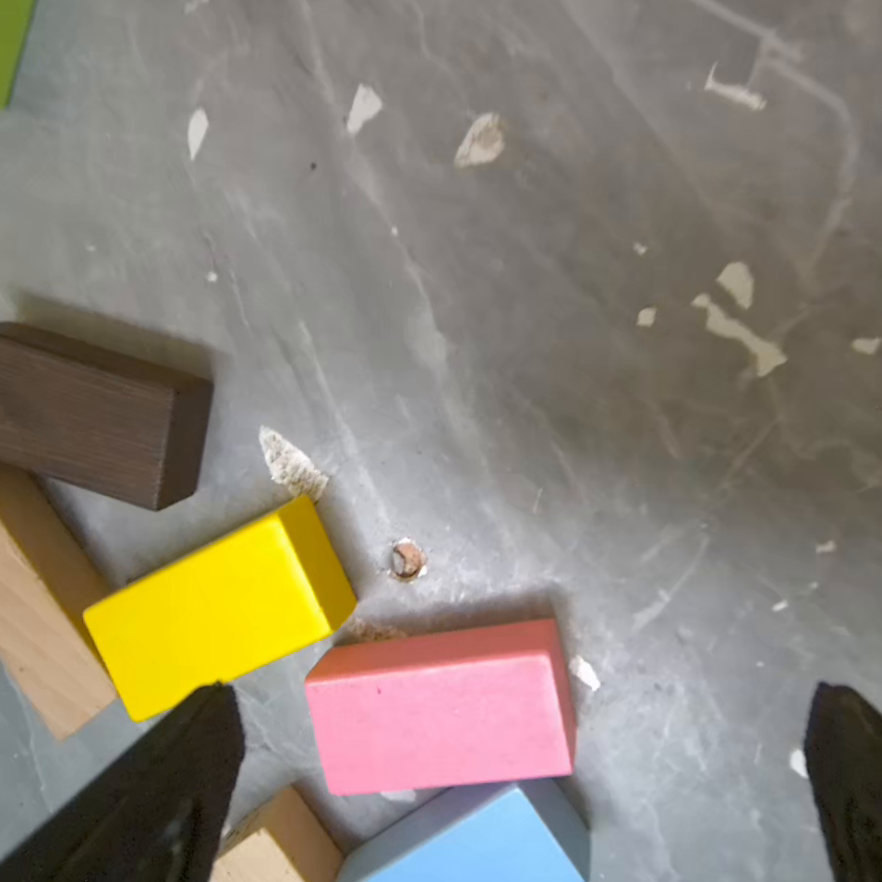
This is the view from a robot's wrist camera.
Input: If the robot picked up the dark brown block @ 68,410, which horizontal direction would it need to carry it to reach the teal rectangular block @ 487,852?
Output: right
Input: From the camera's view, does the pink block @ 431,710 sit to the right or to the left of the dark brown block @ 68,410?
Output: right
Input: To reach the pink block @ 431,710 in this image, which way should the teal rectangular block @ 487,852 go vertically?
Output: up
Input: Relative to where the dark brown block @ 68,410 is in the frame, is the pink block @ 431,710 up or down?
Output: down
